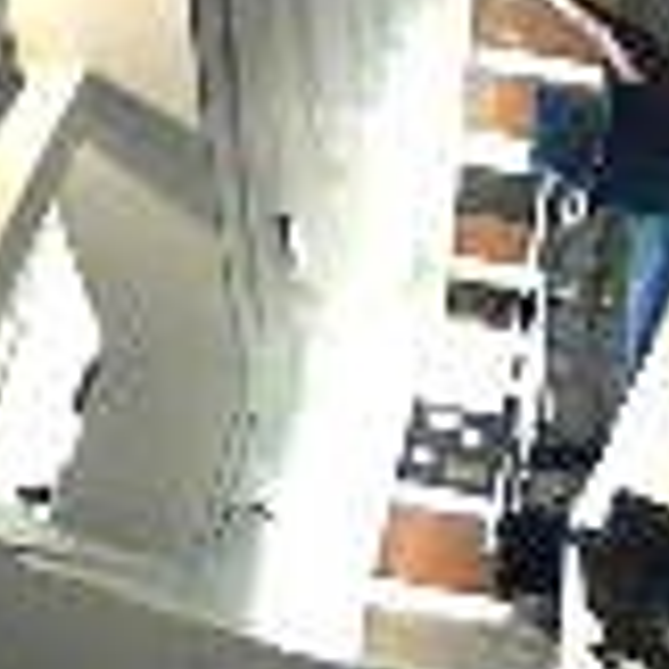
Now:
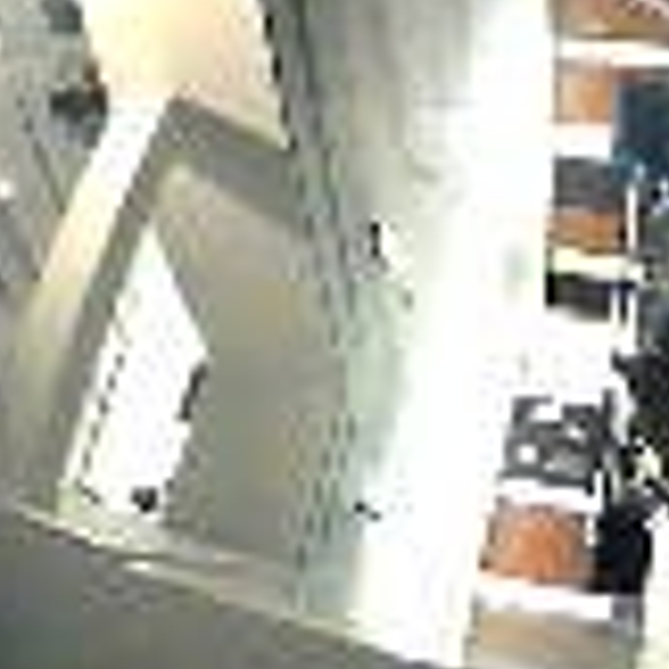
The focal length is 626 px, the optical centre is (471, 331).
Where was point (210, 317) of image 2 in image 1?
[111, 307]
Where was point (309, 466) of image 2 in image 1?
[206, 464]
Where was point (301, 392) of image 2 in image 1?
[200, 388]
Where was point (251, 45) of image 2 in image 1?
[177, 29]
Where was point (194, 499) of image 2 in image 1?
[86, 494]
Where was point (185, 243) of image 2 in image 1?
[89, 229]
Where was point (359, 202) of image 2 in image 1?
[269, 196]
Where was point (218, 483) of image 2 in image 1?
[112, 478]
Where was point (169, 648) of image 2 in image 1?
[65, 648]
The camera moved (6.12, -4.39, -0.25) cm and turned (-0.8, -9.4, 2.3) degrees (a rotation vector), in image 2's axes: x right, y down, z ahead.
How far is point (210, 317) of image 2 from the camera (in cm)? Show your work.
In image 1: (111, 307)
Lens distortion: too large to triangulate
Depth by eye ≈ 456.0 cm
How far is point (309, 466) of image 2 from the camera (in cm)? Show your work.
In image 1: (206, 464)
Lens distortion: too large to triangulate
Depth by eye ≈ 417.3 cm
